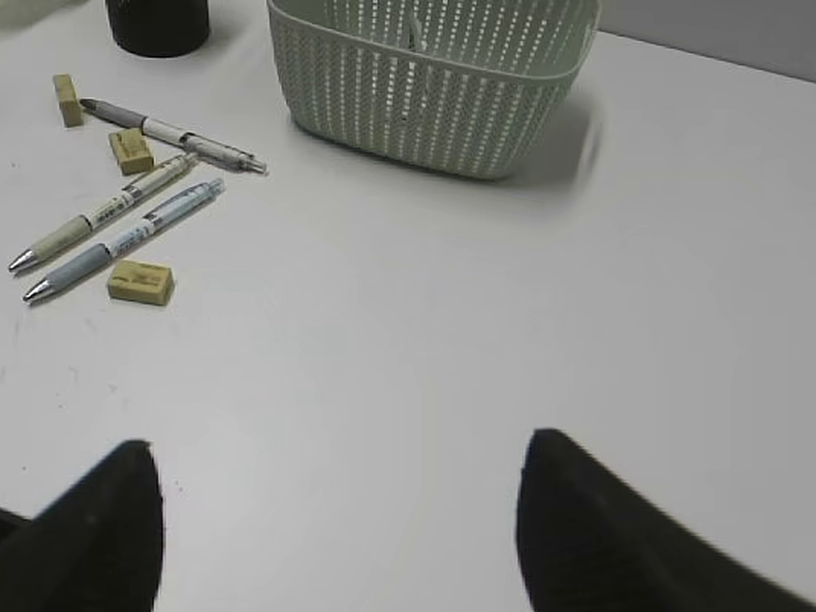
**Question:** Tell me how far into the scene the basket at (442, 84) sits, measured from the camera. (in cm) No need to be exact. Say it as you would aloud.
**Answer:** forty-five centimetres

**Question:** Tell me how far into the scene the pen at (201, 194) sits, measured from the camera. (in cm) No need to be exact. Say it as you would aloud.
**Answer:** forty-eight centimetres

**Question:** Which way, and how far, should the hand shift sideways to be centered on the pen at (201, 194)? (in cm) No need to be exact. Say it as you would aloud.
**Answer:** eight centimetres left

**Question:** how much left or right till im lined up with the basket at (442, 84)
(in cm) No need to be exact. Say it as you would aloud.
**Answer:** seven centimetres right

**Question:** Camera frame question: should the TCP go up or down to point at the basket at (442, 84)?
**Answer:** up

